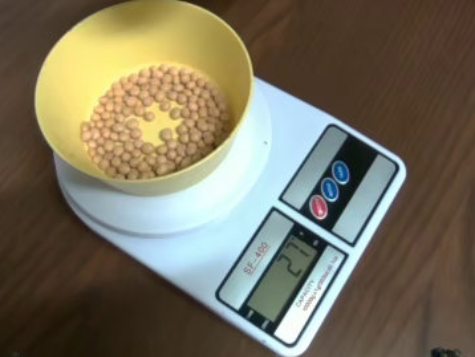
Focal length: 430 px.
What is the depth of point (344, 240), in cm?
26.7
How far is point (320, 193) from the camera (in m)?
0.275
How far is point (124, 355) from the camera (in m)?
0.262
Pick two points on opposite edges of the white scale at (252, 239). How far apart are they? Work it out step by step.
True span ≈ 14.9 cm
Opposite edges: (164, 278), (281, 92)
Apparent span = √((281 - 164)² + (278 - 92)²) = 220 px
